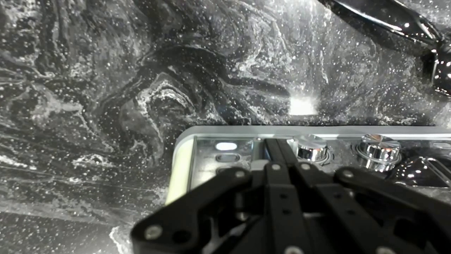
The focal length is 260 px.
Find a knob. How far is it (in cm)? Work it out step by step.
Position in the image: (379, 148)
Opposite edges: (376, 160), (383, 135)
Size in the image = √((383 - 376)² + (160 - 135)²) = 26 px
Actual size ≈ 2.2 cm
Distance from the camera = focal length × actual size / size in the image = 260 × 2.2 / 26 = 22.0 cm
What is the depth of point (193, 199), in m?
0.102
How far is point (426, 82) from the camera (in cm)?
24.7
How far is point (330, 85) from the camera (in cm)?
24.1
